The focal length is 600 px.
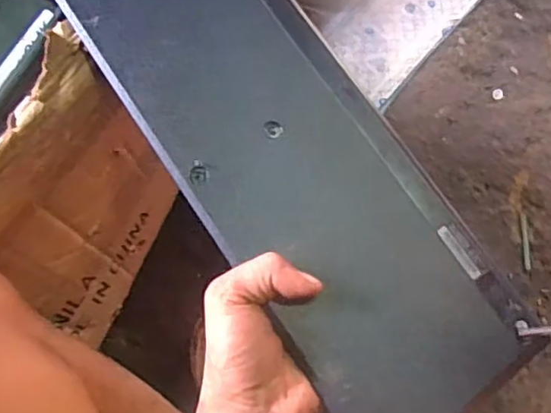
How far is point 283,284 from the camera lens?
1.142 feet

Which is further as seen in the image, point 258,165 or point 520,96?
point 520,96

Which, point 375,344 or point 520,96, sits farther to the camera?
point 520,96

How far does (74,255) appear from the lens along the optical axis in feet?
1.628

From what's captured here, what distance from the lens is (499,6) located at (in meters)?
0.827

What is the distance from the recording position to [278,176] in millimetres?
386

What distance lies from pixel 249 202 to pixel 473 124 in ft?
1.668

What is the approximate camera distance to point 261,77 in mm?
401

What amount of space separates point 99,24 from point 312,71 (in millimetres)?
146

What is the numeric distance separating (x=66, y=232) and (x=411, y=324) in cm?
27.2

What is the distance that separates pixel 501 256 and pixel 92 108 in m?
0.545

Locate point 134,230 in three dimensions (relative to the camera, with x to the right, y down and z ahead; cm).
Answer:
(-13.6, 2.2, 58.7)

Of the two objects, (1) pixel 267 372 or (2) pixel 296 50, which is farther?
(2) pixel 296 50

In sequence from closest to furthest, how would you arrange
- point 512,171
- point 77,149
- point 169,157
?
1. point 169,157
2. point 77,149
3. point 512,171

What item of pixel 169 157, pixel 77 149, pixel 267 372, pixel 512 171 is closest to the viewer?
pixel 267 372

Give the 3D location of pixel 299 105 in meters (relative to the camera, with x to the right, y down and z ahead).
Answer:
(0.016, -0.067, 0.394)

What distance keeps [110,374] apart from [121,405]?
2.1 cm

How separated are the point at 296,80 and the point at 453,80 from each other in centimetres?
47.2

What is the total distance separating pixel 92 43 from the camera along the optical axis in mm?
394

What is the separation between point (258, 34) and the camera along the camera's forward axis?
40.7 centimetres

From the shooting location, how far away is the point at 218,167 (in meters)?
0.382

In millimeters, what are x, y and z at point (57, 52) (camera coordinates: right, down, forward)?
(-144, -102, 395)

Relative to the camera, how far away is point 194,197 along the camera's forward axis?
0.376 meters
